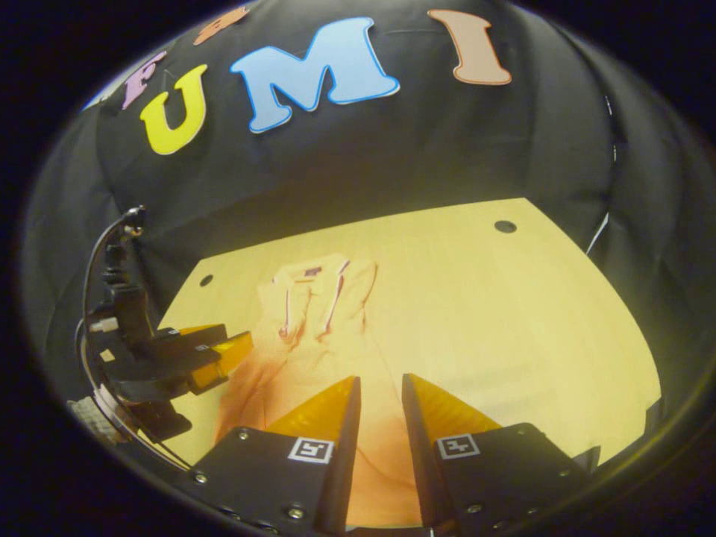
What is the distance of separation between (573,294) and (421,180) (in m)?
0.47

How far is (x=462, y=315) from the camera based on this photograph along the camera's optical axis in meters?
0.34

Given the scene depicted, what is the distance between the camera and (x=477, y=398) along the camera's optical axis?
0.22 m

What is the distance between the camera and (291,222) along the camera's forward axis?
675mm

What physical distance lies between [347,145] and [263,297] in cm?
44.6

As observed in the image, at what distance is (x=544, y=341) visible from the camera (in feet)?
0.81

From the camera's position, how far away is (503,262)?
0.40m

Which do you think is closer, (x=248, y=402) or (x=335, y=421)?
(x=335, y=421)

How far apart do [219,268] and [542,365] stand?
0.86 metres

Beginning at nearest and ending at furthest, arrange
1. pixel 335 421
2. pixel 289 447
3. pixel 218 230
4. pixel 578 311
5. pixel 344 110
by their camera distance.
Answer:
pixel 289 447 → pixel 335 421 → pixel 578 311 → pixel 344 110 → pixel 218 230

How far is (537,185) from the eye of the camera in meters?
0.51

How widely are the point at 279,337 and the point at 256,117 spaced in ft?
1.88

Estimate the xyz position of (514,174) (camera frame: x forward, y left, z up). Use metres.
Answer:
(0.523, -0.435, 0.309)

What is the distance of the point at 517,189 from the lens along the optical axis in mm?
555

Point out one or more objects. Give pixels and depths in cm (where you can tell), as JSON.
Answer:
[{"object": "cable", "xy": [95, 253]}, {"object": "shirt", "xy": [318, 328], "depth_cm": 36.3}]

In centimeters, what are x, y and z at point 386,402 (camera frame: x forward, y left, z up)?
(25.4, -3.2, -19.0)

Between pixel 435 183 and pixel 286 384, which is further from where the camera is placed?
pixel 435 183

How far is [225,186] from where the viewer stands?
1.889ft
